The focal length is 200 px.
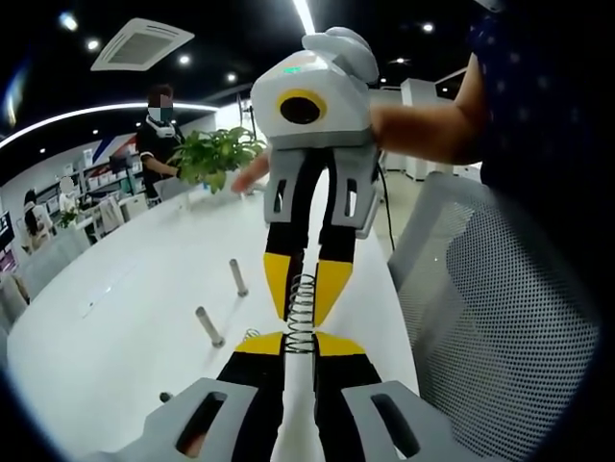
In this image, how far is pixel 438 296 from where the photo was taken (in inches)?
8.08

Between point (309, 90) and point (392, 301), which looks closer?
point (309, 90)

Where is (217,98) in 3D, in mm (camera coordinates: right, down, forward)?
(-2121, -3407, 3771)

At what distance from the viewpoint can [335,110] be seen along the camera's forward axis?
99mm

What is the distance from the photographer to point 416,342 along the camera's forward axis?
0.21m

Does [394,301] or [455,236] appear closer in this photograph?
[455,236]

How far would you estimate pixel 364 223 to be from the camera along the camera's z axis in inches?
4.93

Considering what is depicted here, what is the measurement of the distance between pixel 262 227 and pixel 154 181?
3.698 ft

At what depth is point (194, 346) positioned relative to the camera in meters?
0.20

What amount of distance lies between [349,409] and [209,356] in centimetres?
20.5

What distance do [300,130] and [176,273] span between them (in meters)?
0.37

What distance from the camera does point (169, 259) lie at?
1.310ft

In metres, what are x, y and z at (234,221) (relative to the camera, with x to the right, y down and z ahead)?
(-0.203, -0.049, 0.569)

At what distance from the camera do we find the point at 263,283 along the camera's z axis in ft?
1.00

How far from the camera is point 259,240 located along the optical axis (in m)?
0.44

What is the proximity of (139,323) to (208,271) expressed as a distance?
16.4cm

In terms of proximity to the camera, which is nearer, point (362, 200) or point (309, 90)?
point (309, 90)

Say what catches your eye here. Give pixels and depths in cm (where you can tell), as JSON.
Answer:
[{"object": "grey mesh chair", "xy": [490, 290]}, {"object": "spring", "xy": [300, 306], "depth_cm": 13.9}, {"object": "potted plant", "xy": [216, 155], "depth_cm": 65.9}]
